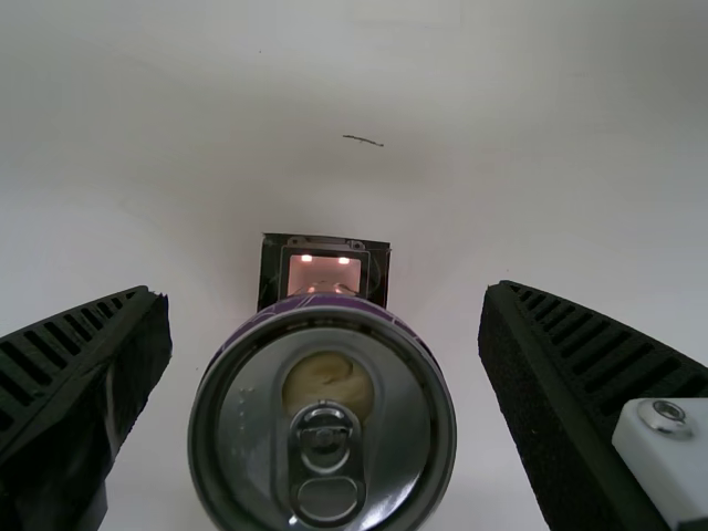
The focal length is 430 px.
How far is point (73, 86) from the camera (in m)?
0.233
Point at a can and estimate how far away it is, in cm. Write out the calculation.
Position in the image: (323, 428)
Endpoints: (191, 412), (454, 412)
Size in pixels = 454 - 191 = 263 px
Physical size: about 5.6 cm
Depth = focal length * physical size / size in pixels = 430 * 5.6 / 263 = 9.2 cm
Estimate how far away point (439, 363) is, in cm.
24.4
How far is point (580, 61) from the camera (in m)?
0.252
